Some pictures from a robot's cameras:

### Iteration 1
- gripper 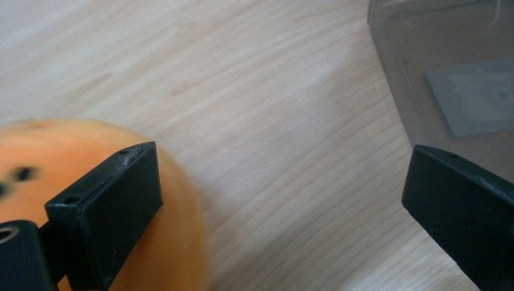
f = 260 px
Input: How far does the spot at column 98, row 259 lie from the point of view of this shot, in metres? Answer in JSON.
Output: {"estimate_m": 0.061}
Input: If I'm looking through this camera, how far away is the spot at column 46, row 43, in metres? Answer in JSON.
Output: {"estimate_m": 0.251}

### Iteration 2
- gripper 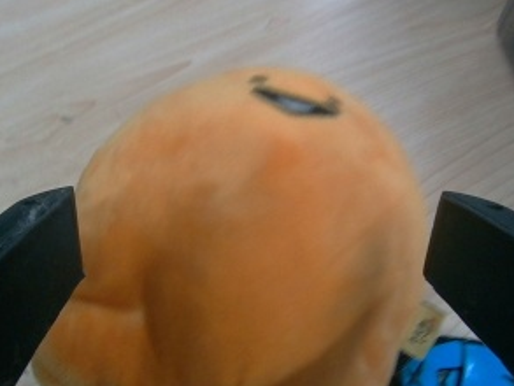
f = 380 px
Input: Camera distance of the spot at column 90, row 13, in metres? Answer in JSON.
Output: {"estimate_m": 0.295}

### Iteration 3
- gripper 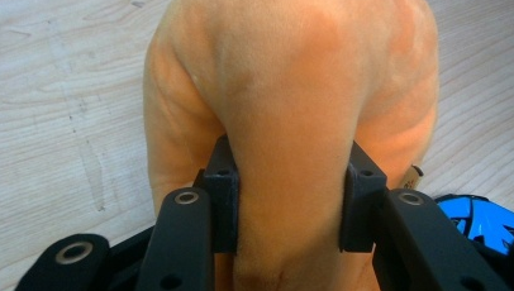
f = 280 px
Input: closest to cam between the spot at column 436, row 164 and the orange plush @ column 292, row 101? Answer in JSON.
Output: {"estimate": "orange plush @ column 292, row 101"}
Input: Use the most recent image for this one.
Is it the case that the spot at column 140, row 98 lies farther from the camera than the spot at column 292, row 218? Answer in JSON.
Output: {"estimate": true}
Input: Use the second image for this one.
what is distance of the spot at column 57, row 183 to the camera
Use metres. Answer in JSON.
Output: {"estimate_m": 0.218}

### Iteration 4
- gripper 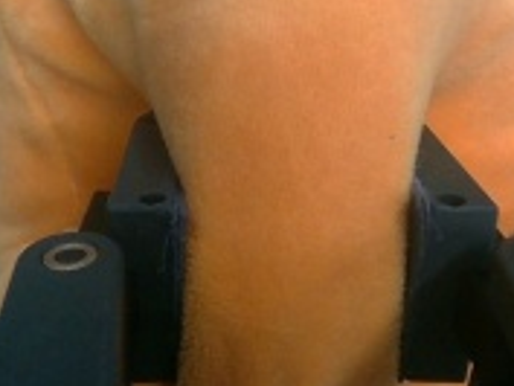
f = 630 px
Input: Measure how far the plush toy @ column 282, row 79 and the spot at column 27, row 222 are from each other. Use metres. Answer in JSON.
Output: {"estimate_m": 0.065}
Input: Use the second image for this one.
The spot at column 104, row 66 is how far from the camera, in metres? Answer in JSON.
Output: {"estimate_m": 0.266}
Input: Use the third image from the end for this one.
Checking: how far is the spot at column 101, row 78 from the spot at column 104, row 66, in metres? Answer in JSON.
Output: {"estimate_m": 0.012}
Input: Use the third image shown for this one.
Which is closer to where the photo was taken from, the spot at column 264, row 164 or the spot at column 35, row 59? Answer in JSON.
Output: {"estimate": "spot at column 264, row 164"}
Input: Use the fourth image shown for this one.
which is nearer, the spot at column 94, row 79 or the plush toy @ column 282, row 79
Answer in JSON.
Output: {"estimate": "plush toy @ column 282, row 79"}
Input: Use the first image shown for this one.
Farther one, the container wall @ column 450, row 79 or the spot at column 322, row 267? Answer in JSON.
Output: {"estimate": "container wall @ column 450, row 79"}
